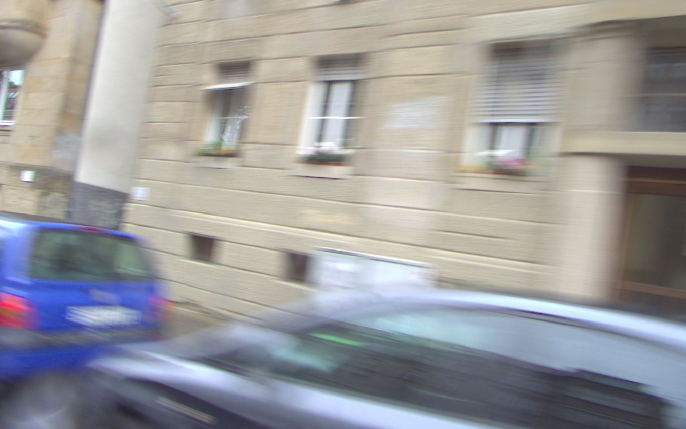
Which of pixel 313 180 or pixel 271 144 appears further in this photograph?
pixel 271 144

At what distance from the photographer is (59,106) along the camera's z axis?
1162 centimetres

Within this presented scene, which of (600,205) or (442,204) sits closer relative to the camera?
(600,205)

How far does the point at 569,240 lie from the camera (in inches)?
220

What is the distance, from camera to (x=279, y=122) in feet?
26.8

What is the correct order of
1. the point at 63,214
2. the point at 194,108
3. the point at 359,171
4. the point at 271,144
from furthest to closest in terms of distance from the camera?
the point at 63,214 → the point at 194,108 → the point at 271,144 → the point at 359,171

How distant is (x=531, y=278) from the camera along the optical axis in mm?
5783

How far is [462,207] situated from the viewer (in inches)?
253

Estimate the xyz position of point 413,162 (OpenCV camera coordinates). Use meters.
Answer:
(0.95, -0.67, 6.81)

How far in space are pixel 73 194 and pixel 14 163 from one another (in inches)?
71.7

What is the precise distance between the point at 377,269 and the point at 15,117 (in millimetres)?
10895

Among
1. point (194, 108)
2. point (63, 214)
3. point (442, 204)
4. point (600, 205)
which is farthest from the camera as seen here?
point (63, 214)

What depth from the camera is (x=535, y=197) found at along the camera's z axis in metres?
5.98

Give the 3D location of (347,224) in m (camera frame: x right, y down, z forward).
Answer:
(0.06, 0.15, 7.21)

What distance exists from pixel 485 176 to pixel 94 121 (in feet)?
32.5

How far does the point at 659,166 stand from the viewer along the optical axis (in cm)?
555

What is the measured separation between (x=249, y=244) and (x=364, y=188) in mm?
2170

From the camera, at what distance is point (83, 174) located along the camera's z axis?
39.5 feet

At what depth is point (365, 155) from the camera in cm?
723

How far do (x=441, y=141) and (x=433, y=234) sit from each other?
1.18 metres

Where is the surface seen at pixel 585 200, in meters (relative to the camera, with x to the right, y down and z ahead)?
(2.66, -0.15, 5.53)

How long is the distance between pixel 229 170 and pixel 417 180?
11.3 ft

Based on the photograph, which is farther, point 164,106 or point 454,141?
point 164,106
